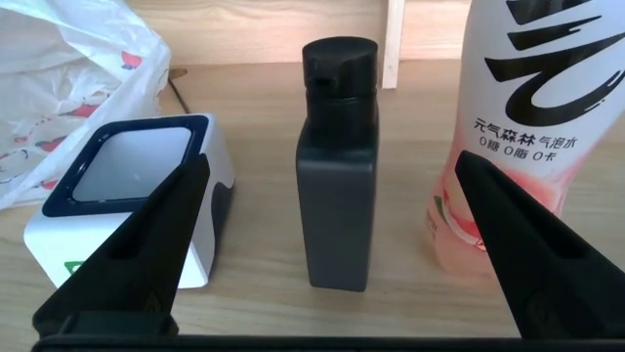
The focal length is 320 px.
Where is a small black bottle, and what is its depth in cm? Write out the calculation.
Position in the image: (338, 176)
Opposite edges: (296, 161), (376, 165)
Size in the image = √((376 - 296)² + (165 - 161)²) = 80 px
Actual size ≈ 3.3 cm
Depth = focal length × actual size / size in the image = 320 × 3.3 / 80 = 13.2 cm
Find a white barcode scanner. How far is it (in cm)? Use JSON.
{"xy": [132, 196], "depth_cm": 19.3}
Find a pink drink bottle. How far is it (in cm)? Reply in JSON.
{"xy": [522, 147], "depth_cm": 12.8}
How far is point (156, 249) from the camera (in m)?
0.080
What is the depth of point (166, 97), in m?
0.454
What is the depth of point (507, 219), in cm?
9.2
